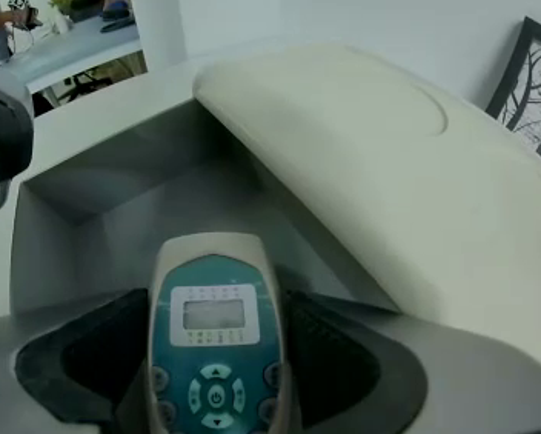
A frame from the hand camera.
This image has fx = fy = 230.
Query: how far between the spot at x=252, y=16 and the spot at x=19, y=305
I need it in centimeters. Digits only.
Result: 49.0
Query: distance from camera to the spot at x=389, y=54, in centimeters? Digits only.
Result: 27.1
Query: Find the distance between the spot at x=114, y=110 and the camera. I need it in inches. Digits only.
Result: 8.9
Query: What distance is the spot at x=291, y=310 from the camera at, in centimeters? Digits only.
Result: 9.6
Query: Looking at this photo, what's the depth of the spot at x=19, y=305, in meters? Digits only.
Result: 0.058
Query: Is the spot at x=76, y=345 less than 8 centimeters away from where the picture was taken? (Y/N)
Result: Y
